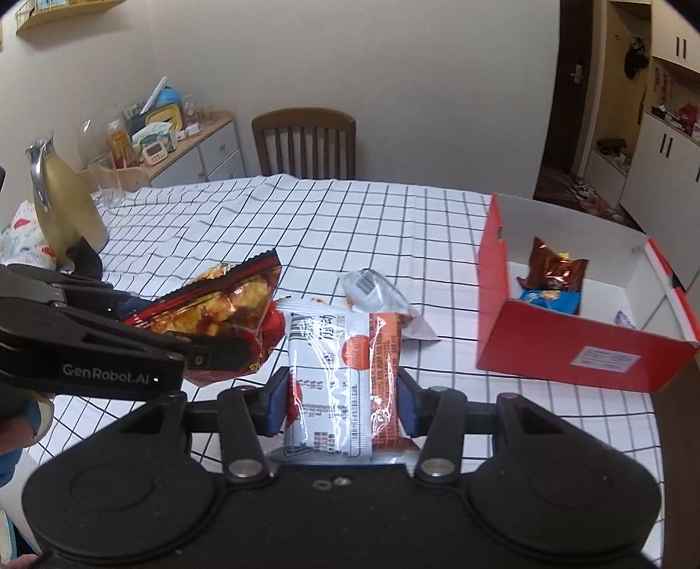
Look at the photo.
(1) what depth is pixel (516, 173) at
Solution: 1.167 metres
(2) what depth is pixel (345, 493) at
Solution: 0.051 metres
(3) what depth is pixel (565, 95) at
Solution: 1.931 metres
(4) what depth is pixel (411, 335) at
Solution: 0.341 metres
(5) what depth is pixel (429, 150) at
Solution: 1.177 metres
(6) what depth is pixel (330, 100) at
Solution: 1.088 metres
